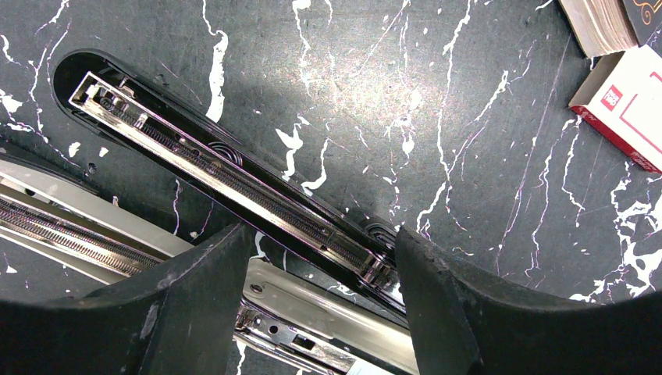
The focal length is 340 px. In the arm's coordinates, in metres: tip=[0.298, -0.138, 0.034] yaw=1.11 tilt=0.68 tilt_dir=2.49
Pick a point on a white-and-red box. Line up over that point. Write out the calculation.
White-and-red box: at (617, 101)
Going straight down, the gripper lands at: (319, 230)
Gap right in the picture ≈ 0.148 m
Gap up in the picture ≈ 0.057 m
Picture right, in the arm's axes = (cos(yaw), sin(yaw)) = (cos(1.11), sin(1.11)) = (0.445, 0.896)
Picture up, in the arm's axes = (-sin(yaw), cos(yaw)) = (-0.896, 0.445)
Move = gap right × picture right + gap up × picture up = 0.148 × (0.445, 0.896) + 0.057 × (-0.896, 0.445) = (0.015, 0.158) m
Goal = tip + move = (0.298, -0.138) + (0.015, 0.158) = (0.313, 0.020) m
Length of the move = √(0.015² + 0.158²) = 0.159 m
Lined up before the move (within 0.02 m)? 0.159 ≥ 0.02, so no
